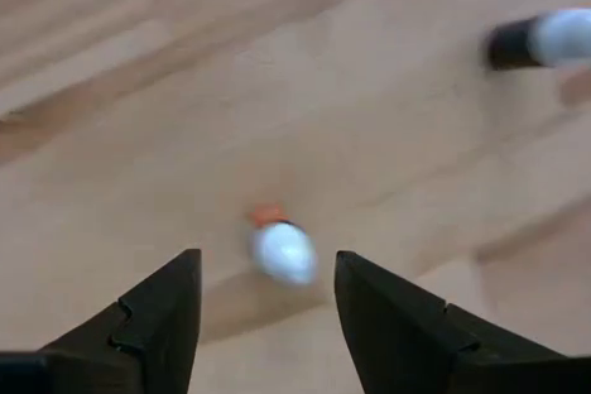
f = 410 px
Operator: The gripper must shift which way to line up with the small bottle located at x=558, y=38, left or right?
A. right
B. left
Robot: A
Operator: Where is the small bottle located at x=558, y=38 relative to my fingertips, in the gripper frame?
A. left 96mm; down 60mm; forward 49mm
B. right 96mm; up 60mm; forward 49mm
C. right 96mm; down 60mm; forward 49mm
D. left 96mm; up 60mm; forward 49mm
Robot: B
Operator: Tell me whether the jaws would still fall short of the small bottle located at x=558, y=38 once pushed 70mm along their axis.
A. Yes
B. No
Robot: B
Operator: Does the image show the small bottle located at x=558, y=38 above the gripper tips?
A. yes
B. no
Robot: A
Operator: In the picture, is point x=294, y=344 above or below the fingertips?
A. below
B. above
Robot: A
